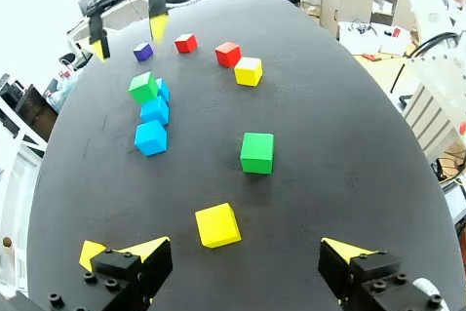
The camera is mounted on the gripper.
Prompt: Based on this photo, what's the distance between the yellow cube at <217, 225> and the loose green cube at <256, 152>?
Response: 7.6 cm

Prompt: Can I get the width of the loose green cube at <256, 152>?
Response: 3.1 cm

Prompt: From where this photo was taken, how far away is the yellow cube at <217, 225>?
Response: 16.5 cm

